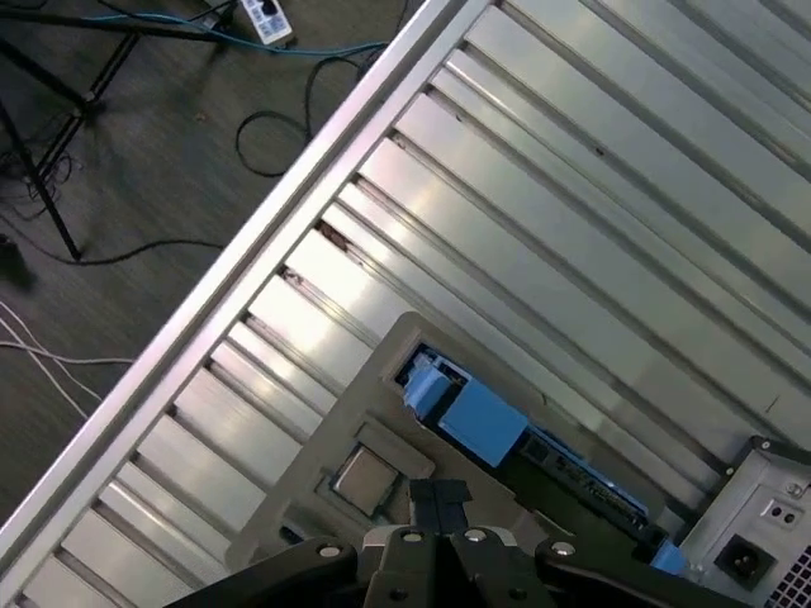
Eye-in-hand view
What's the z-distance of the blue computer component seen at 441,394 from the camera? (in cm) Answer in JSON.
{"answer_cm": 17.9}
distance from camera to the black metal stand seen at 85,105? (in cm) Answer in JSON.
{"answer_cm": 115.5}
